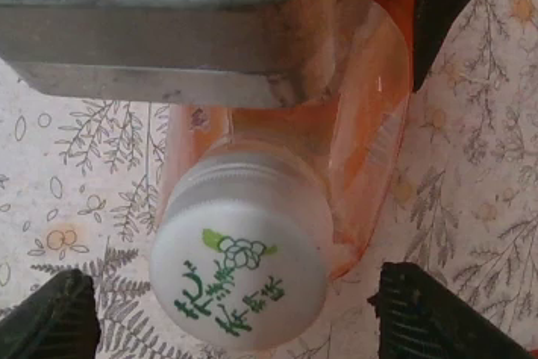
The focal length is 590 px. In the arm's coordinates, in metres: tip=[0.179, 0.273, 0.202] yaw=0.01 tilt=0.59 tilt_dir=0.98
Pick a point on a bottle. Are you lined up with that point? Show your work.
Bottle: at (272, 191)
Where the gripper would land: (237, 292)
Gap right in the picture ≈ 0.005 m
Gap up in the picture ≈ 0.017 m
Picture right, in the arm's axes = (cos(yaw), sin(yaw)) = (cos(0.01), sin(0.01)) = (1.000, 0.010)
Picture up, in the arm's axes = (-sin(yaw), cos(yaw)) = (-0.010, 1.000)
Move = gap right × picture right + gap up × picture up = 0.005 × (1.000, 0.010) + 0.017 × (-0.010, 1.000) = (0.005, 0.017) m
Goal = tip + move = (0.179, 0.273) + (0.005, 0.017) = (0.184, 0.290) m
Distance to move = √(0.005² + 0.017²) = 0.018 m
Lined up (within 0.02 m)? 0.018 < 0.02, so yes
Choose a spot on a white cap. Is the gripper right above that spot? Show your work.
White cap: at (241, 252)
Where the gripper would land: (237, 292)
Gap right in the picture ≈ -0.001 m
Gap up in the picture ≈ 0.008 m
Picture right, in the arm's axes = (cos(yaw), sin(yaw)) = (cos(0.01), sin(0.01)) = (1.000, 0.010)
Picture up, in the arm's axes = (-sin(yaw), cos(yaw)) = (-0.010, 1.000)
Move = gap right × picture right + gap up × picture up = -0.001 × (1.000, 0.010) + 0.008 × (-0.010, 1.000) = (-0.001, 0.008) m
Goal = tip + move = (0.179, 0.273) + (-0.001, 0.008) = (0.178, 0.281) m
Distance to move = √((-0.001)² + 0.008²) = 0.008 m
Lined up (within 0.02 m)? 0.008 < 0.02, so yes
